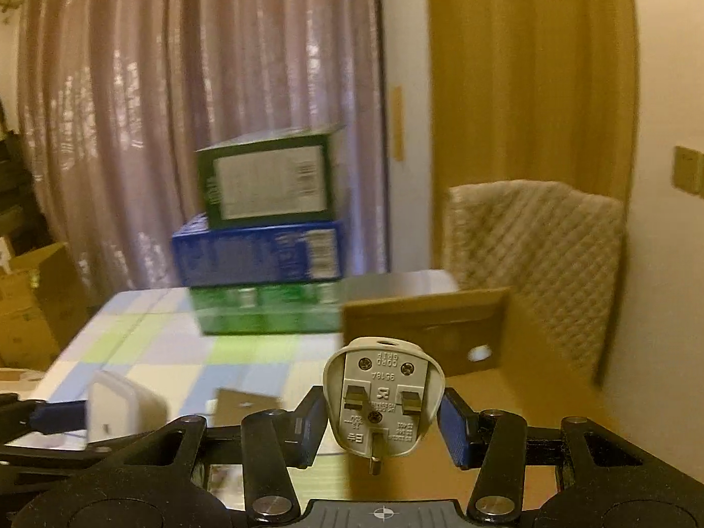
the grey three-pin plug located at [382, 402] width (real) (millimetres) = 45
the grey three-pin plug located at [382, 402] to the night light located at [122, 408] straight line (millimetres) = 143
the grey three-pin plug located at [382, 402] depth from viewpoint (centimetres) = 13.5
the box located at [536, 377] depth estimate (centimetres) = 40.0
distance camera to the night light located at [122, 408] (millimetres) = 163
